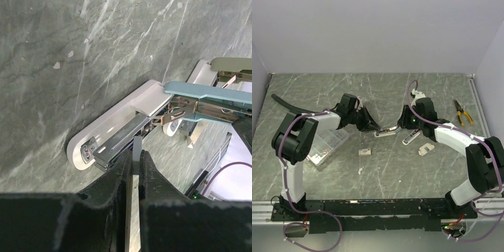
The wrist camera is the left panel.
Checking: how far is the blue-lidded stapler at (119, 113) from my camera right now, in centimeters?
~17.9 cm
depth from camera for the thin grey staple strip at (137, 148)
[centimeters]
~14.4 cm
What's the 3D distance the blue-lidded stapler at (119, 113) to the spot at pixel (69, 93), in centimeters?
~4.7 cm
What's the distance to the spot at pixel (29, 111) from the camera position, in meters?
~0.129 m
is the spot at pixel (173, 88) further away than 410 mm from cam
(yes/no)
no
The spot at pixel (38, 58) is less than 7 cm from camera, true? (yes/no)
no
